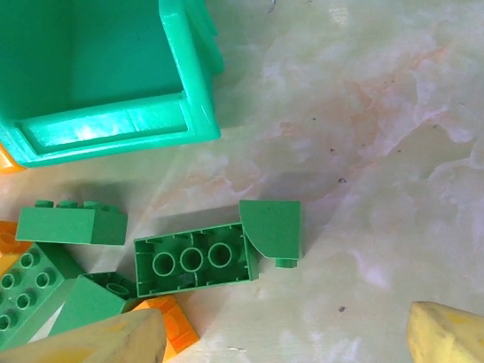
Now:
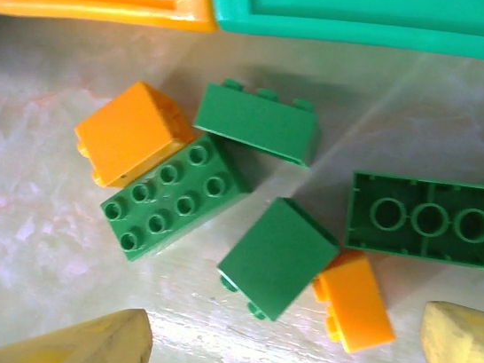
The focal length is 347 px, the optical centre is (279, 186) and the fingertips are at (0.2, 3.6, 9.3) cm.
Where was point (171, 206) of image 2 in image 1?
[14, 305]
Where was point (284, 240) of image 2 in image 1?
[86, 305]
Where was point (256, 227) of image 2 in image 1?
[67, 302]
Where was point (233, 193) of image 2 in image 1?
[59, 280]
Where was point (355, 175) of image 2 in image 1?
[135, 243]
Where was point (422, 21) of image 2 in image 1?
[146, 132]
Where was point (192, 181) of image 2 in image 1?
[27, 281]
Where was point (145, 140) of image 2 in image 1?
out of view
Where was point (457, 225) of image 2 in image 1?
[210, 258]
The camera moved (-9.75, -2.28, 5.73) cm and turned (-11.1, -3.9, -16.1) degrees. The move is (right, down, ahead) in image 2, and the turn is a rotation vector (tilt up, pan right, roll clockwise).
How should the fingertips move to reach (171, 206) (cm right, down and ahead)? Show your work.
In image 1: (14, 305)
Lens distortion: small
Without the rotation = (14, 305) rotated by (11.1, 3.9, 16.1) degrees = (44, 163)
Disparity in x = 44 − 171 = -127 px
Pixels from centre = 44 − 279 = -235 px
Depth = (focal length × move right − pixels from centre × move ahead) / disparity = (347 × (-9.75) − (-235) × 5.73) / (-127) = (-3383.25 − (-1346.55)) / (-127) = -2036.7 / (-127) = 16.0 cm
Right of the camera = (x − centre x) × depth / focal length = (171 − 279) × 16.0 / 347 = -5.0 cm
Down from the camera = (y − centre y) × depth / focal length = (206 − 186) × 16.0 / 347 = 0.9 cm
From the fingertips = (right, down, depth) − fingertips = (-5.0, 0.9, 16.0) − (0.2, 3.6, 9.3) = (-5.2, -2.7, 6.7) cm
Between the fingers? no
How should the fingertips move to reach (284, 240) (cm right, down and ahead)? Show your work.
In image 1: (86, 305)
Lens distortion: small
Without the rotation = (86, 305) rotated by (11.1, 3.9, 16.1) degrees = (106, 181)
Disparity in x = 106 − 284 = -178 px
Pixels from centre = 106 − 279 = -173 px
Depth = (focal length × move right − pixels from centre × move ahead) / disparity = (347 × (-9.75) − (-173) × 5.73) / (-178) = (-3383.25 − (-991.29)) / (-178) = -2391.96 / (-178) = 13.4 cm
Right of the camera = (x − centre x) × depth / focal length = (284 − 279) × 13.4 / 347 = 0.2 cm
Down from the camera = (y − centre y) × depth / focal length = (240 − 186) × 13.4 / 347 = 2.1 cm
From the fingertips = (right, down, depth) − fingertips = (0.2, 2.1, 13.4) − (0.2, 3.6, 9.3) = (0.0, -1.5, 4.1) cm
Between the fingers? no
